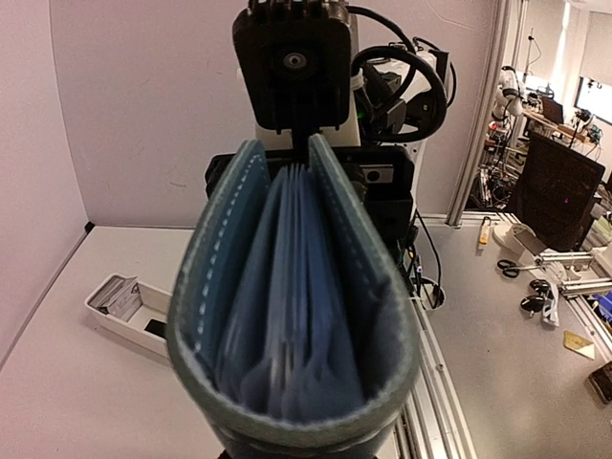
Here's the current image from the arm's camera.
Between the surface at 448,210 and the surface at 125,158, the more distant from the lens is the surface at 448,210.
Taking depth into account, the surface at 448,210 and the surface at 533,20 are 377 cm apart.
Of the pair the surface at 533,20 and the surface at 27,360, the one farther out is the surface at 533,20.
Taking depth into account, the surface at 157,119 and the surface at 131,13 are 26 cm apart.
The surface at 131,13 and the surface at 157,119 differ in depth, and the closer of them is the surface at 131,13.
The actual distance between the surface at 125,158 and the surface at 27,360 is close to 53 cm.
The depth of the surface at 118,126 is 69 cm.
